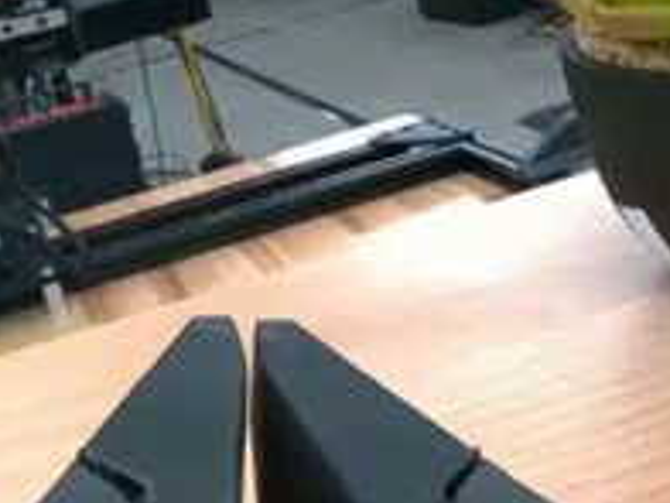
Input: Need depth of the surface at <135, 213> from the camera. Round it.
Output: Depth: 33 inches.
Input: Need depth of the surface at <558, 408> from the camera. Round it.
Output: Depth: 9 inches.
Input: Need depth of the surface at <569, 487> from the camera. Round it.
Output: Depth: 8 inches.
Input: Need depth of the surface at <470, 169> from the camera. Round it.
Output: Depth: 32 inches.
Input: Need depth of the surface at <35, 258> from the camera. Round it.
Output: Depth: 29 inches.
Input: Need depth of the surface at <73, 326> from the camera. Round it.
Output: Depth: 27 inches.
